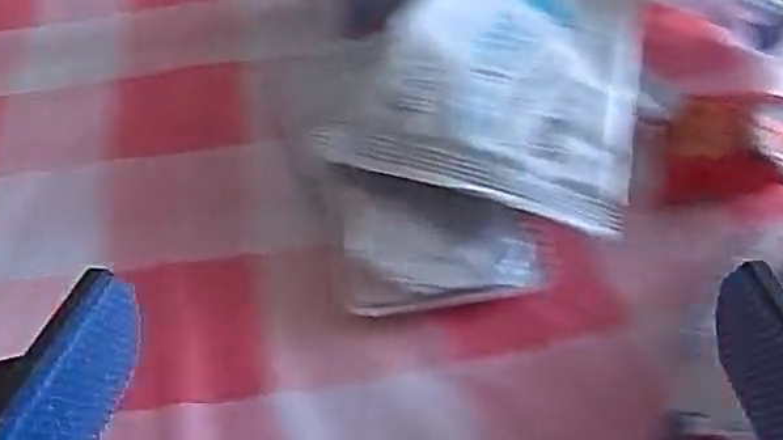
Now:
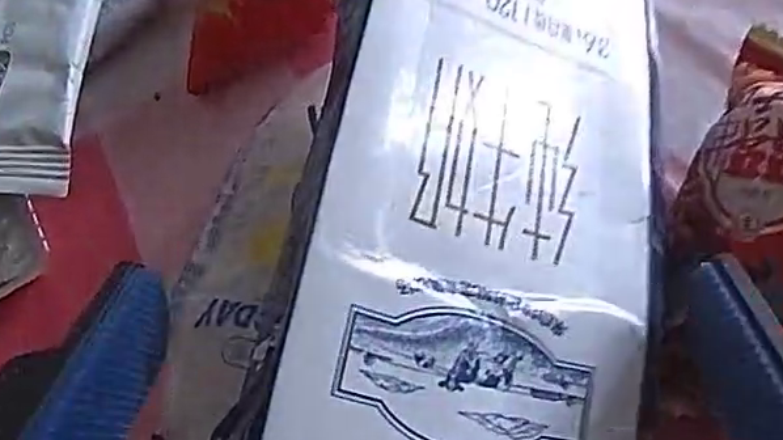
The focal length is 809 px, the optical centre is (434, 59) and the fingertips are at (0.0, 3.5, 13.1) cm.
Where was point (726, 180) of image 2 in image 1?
out of view
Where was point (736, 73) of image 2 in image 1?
out of view
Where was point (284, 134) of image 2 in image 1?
[766, 253]
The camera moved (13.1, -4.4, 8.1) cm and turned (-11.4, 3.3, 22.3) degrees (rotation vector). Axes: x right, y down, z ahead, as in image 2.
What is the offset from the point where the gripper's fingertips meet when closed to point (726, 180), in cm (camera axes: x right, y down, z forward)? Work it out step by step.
Same point in image 1: out of view, so can't triangulate
Depth: about 13.4 cm
Right of the camera: about 5.1 cm
Down from the camera: about 2.1 cm
Offset = (right, down, depth) - fingertips = (5.1, 2.1, 13.4) - (0.0, 3.5, 13.1) = (5.1, -1.4, 0.3) cm
If I closed now, would that point be between the fingertips? no
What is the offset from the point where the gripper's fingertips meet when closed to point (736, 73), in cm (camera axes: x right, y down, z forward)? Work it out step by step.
Same point in image 1: out of view, so can't triangulate
Depth: about 15.4 cm
Right of the camera: about 6.1 cm
Down from the camera: about 0.3 cm
Offset = (right, down, depth) - fingertips = (6.1, 0.3, 15.4) - (0.0, 3.5, 13.1) = (6.1, -3.2, 2.3) cm
If I closed now, would that point be between the fingertips? no
